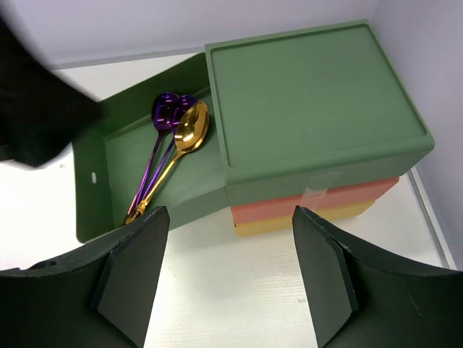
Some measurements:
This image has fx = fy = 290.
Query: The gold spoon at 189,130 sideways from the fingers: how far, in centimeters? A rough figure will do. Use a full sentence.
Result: Lining my fingers up with the gold spoon at 189,130 takes a sideways move of 5 centimeters to the left.
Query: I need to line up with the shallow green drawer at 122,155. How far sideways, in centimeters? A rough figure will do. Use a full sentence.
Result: Relative to the jaws, the side-to-side position of the shallow green drawer at 122,155 is 15 centimeters to the left.
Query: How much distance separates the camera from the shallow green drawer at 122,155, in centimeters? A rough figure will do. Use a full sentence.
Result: Looking through the camera, the shallow green drawer at 122,155 is about 39 centimeters away.
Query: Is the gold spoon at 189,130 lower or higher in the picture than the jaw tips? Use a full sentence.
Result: In the picture, the gold spoon at 189,130 appears higher than the jaw tips.
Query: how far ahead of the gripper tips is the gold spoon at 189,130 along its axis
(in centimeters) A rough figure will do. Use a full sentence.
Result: Along where the gripper points, the separation between its tips and the gold spoon at 189,130 is 19 centimeters.
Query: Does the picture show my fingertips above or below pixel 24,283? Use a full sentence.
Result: In the picture, the fingertips are above pixel 24,283.
